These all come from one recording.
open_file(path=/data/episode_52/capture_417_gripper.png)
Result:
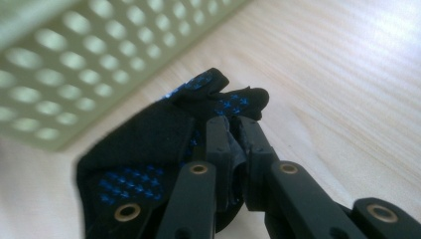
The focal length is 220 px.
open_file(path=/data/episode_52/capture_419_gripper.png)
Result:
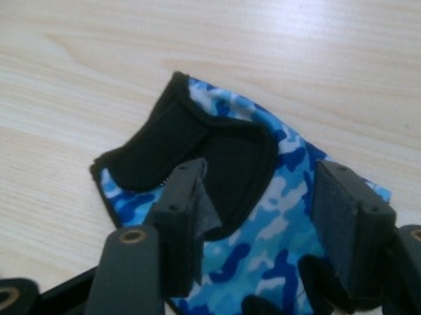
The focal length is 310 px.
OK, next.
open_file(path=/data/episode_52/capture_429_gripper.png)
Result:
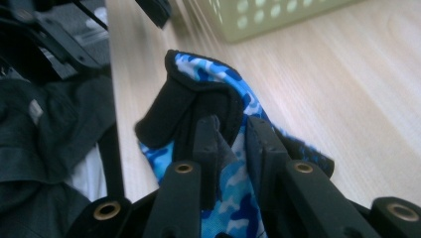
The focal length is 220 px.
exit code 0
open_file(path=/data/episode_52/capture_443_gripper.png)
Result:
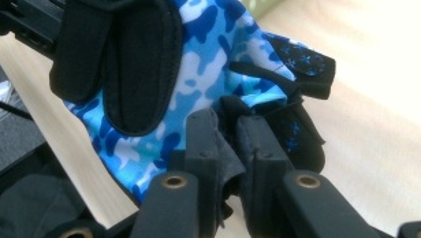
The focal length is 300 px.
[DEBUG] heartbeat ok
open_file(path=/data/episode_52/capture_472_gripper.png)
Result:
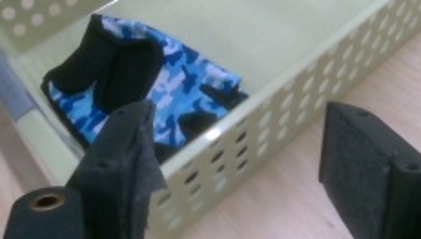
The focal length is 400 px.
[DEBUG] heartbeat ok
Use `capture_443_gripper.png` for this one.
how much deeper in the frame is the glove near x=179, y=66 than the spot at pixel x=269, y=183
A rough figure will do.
2 cm.
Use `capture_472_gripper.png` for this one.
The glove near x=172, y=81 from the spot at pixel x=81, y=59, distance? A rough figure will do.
6 cm or so.
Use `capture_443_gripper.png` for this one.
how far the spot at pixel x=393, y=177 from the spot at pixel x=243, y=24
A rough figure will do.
The distance is about 14 cm.
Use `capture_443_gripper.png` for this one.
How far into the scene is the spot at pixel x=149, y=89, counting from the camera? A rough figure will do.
Around 10 cm.
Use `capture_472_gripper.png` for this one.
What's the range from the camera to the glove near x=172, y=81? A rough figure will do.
About 24 cm.
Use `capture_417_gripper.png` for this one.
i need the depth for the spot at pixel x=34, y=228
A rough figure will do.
I'd say 14 cm.
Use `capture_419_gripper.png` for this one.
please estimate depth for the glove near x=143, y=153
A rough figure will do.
Its depth is about 14 cm.
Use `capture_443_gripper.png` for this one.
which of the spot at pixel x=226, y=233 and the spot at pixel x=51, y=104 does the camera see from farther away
It's the spot at pixel x=51, y=104.
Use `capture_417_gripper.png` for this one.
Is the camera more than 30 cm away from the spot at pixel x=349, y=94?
No.
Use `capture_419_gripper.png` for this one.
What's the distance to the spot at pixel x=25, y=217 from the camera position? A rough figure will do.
Roughly 15 cm.
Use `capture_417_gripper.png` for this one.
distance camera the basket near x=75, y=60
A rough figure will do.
Somewhere near 12 cm.
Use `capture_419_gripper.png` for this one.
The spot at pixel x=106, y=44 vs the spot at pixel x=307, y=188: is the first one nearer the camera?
No.
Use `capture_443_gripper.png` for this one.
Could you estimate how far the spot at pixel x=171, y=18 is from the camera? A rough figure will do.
Looks like 9 cm.
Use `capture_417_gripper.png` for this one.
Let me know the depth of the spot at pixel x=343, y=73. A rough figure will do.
It's about 16 cm away.
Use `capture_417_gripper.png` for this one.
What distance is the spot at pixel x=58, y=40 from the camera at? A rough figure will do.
Somewhere near 11 cm.
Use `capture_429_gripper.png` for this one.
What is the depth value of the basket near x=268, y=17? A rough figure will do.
Maybe 18 cm.
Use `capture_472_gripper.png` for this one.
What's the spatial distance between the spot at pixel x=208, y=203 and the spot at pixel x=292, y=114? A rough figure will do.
roughly 6 cm
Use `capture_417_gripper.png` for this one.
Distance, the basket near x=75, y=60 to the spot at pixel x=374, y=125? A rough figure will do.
About 19 cm apart.
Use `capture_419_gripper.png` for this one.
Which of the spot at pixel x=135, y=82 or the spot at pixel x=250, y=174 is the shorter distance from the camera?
The spot at pixel x=250, y=174, it seems.
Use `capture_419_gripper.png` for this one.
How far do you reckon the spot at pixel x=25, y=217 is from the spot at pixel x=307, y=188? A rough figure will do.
About 13 cm apart.
